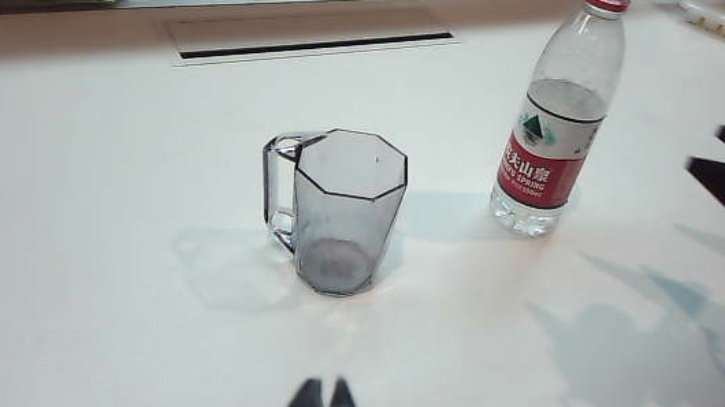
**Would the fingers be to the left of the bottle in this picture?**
Yes

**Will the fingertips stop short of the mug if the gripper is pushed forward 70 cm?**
No

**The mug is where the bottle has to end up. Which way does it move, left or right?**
Left

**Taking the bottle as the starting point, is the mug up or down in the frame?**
Down

